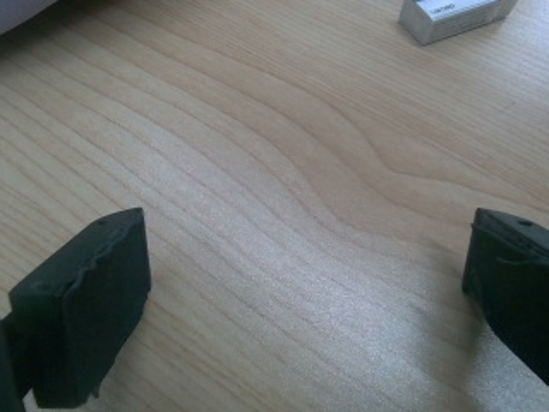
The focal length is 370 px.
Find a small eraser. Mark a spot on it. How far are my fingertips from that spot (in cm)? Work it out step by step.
Where the fingertips would meet: at (303, 234), depth ~ 11.2 cm
Small eraser: at (434, 19), depth ~ 13.4 cm
Ahead = object depth - fingertip depth = 13.4 - 11.2 = 2.2 cm
Right of the fingertips ~ 5.0 cm
Down from the fingertips ~ -7.6 cm
Distance = sqrt(ahead**2 + right**2 + down**2) = sqrt(2.2**2 + 5.0**2 + (-7.6)**2) = 9.4 cm
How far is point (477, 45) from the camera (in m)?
0.144
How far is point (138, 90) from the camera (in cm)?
13.3
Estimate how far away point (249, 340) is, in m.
0.093
